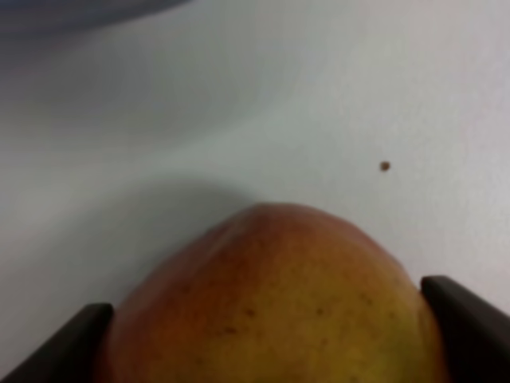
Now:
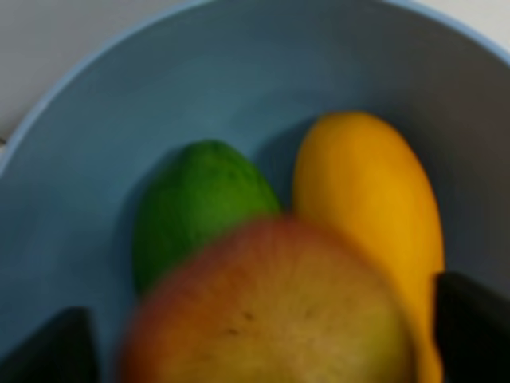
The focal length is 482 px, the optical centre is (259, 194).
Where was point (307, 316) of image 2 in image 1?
moved
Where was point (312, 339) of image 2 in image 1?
moved
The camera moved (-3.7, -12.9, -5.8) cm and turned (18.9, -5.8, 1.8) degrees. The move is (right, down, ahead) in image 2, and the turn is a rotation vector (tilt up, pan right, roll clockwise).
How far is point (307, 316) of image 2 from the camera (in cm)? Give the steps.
Match in image 1: it moved, so can't triangulate
Depth ≈ 9.7 cm
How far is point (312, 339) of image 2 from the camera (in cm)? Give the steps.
Match in image 1: it moved, so can't triangulate
Depth ≈ 9.6 cm
